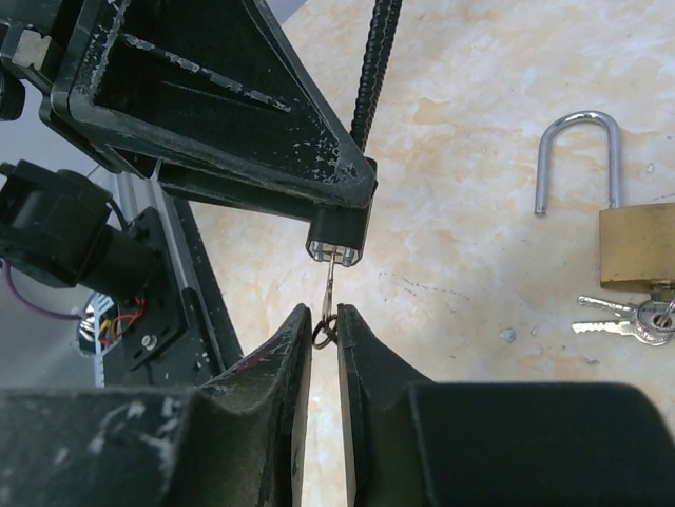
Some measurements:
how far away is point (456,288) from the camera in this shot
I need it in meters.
0.266 m
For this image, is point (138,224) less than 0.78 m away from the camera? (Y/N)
Y
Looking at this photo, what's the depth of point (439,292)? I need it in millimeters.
271 mm
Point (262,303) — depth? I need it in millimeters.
344 mm
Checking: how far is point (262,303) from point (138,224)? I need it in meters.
0.234 m
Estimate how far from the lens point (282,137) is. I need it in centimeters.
12.2 cm
